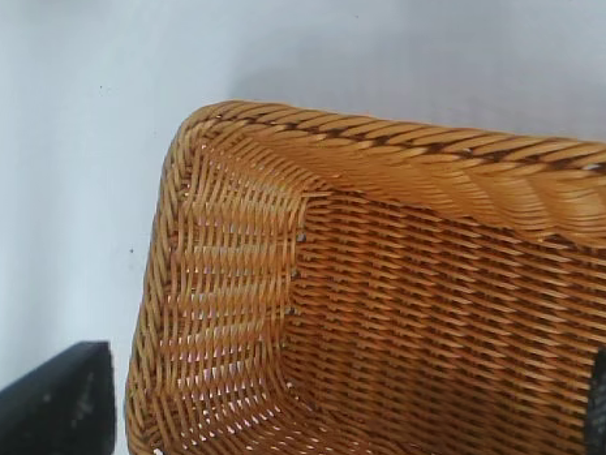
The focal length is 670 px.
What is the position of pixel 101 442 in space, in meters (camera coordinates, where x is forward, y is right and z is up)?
(0.118, -0.034, -0.036)

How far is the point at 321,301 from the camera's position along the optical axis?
320mm

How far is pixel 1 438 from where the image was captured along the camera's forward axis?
88 millimetres

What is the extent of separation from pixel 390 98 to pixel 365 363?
0.404ft

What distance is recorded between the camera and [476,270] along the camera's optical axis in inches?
10.79

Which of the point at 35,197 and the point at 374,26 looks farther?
the point at 35,197

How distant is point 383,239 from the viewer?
300 millimetres

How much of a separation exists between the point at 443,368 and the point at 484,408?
0.91 inches

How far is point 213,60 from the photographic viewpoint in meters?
0.379

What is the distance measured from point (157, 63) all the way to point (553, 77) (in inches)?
9.36

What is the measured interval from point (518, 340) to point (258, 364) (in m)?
0.120

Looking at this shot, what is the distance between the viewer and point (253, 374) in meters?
0.314

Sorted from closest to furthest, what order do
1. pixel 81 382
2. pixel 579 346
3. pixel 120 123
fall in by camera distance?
pixel 81 382 < pixel 579 346 < pixel 120 123

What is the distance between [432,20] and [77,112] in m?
0.255

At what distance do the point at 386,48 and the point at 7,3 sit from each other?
0.325 meters

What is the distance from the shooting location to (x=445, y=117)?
0.293 meters

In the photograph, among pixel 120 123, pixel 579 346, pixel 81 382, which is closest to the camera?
pixel 81 382

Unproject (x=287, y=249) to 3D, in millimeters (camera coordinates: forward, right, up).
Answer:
(319, -7, -11)

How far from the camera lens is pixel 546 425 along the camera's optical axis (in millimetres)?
255

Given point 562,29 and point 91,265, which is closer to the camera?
point 562,29

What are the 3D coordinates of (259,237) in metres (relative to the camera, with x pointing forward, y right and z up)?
(0.303, -0.019, -0.005)

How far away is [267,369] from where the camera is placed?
32.1 cm

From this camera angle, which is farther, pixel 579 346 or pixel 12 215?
pixel 12 215
